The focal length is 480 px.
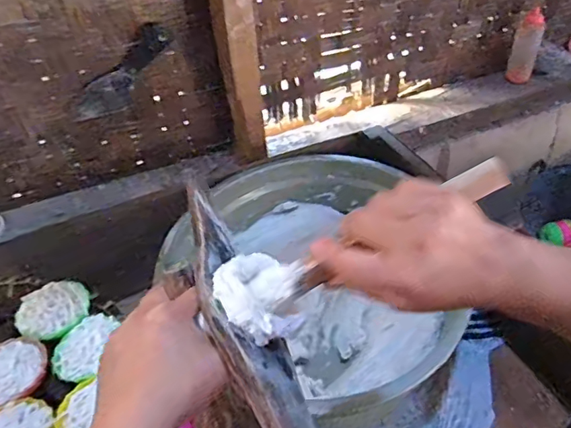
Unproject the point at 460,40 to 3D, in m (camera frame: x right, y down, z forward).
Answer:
(0.412, -0.409, 1.030)

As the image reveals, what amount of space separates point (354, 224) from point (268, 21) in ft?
1.999

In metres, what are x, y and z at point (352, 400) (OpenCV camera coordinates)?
(0.076, 0.192, 0.530)

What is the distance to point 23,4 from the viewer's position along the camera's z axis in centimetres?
65.9

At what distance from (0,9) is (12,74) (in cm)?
9.5

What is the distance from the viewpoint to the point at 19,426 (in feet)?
1.584

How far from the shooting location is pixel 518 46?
1051mm

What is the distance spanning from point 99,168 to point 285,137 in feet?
1.092

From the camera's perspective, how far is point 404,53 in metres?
0.987

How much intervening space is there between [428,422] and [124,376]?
0.471 metres

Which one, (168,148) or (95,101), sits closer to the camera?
(95,101)

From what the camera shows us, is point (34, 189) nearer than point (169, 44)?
No

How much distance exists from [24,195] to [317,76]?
53.5cm

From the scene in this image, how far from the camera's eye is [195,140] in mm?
923

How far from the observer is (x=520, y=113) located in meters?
1.066

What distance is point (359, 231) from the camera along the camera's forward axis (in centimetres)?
30.4

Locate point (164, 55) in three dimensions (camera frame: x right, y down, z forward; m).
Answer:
(-0.184, -0.253, 0.773)

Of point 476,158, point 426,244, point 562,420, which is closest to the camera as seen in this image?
point 426,244

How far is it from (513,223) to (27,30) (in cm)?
91.1

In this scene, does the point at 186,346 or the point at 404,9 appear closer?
the point at 186,346

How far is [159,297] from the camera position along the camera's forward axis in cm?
38.0

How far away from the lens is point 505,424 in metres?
0.644

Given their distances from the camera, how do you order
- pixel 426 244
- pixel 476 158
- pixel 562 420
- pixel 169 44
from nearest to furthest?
pixel 426 244, pixel 562 420, pixel 169 44, pixel 476 158
